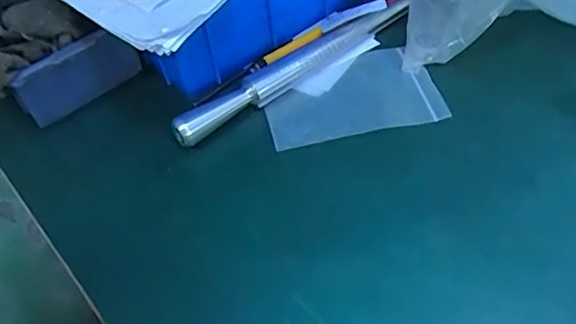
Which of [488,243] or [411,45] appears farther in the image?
[411,45]

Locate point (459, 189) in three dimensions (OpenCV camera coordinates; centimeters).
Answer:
(10.7, 1.7, 35.1)

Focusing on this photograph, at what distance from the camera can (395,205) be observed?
34.4 cm

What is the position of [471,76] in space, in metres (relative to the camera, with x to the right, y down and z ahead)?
(0.133, -0.062, 0.406)

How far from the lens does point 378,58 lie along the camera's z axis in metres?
0.42

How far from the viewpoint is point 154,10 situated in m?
0.34

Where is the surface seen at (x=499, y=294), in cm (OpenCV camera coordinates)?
(11.7, 7.3, 31.1)

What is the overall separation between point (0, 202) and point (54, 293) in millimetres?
406

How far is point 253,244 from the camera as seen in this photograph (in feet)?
1.12

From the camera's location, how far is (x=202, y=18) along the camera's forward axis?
0.32 m

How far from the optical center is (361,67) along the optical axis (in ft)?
1.38

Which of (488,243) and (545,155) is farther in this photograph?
(545,155)

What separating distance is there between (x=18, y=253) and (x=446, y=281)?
1.23m

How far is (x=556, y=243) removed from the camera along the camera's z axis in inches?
12.83

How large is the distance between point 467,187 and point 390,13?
0.16 metres

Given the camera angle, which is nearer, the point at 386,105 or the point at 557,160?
the point at 557,160

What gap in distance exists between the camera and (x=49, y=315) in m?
1.18

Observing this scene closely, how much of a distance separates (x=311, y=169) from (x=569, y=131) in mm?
174

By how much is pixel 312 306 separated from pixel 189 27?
17.1 cm

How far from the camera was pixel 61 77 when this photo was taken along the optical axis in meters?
0.40

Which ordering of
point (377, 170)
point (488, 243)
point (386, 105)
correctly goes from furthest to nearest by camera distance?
point (386, 105), point (377, 170), point (488, 243)

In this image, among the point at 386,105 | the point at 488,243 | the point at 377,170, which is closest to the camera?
the point at 488,243

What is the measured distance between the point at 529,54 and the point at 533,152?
8.8 cm
